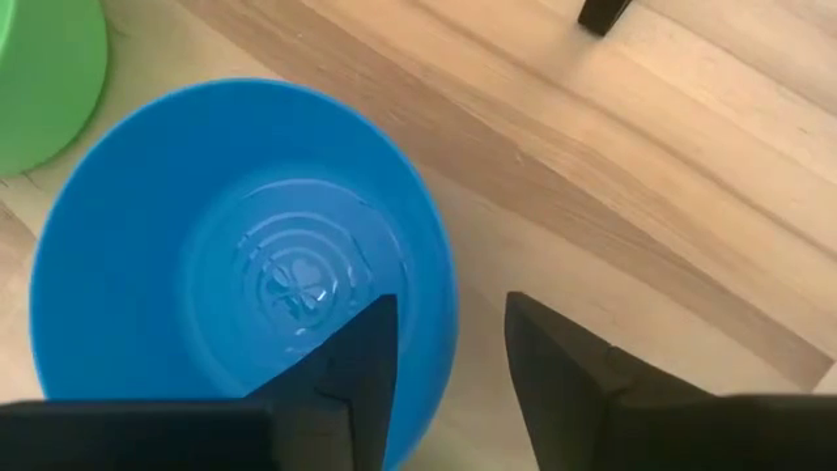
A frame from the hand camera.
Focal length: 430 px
right or left: gripper position relative to the blue bowl at 245,216 in the photo?
Options: left | right
right
In camera terms, the target is the green bowl at 54,32: what left/right, up/down and forward/back move should the blue bowl at 245,216 make to get there?
Options: left: 0.056 meters; up: 0.059 meters; back: 0.014 meters | right: 0.056 meters; down: 0.059 meters; back: 0.014 meters | left: 0.056 meters; down: 0.059 meters; back: 0.014 meters | right: 0.056 meters; up: 0.059 meters; back: 0.014 meters
left: 0.056 meters; up: 0.059 meters; back: 0.014 meters
